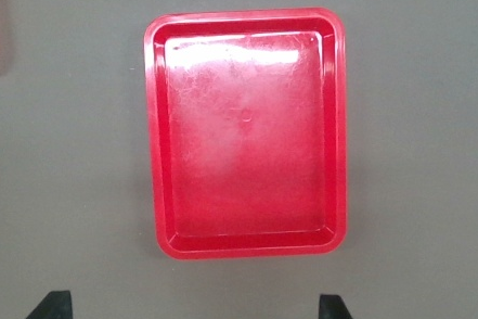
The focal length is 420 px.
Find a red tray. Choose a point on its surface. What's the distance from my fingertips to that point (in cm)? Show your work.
Where the fingertips would meet: at (199, 303), depth ~ 16.4 cm
Red tray: at (247, 84), depth ~ 58.2 cm
Forward = object depth - fingertip depth = 58.2 - 16.4 = 41.8 cm
Right of the fingertips ~ 3.9 cm
Down from the fingertips ~ -15.1 cm
Straight-line distance = sqrt(forward**2 + right**2 + down**2) = sqrt(41.8**2 + 3.9**2 + (-15.1)**2) = 44.6 cm
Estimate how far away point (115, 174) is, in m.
0.601
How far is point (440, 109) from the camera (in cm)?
58.9
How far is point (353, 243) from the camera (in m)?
0.613
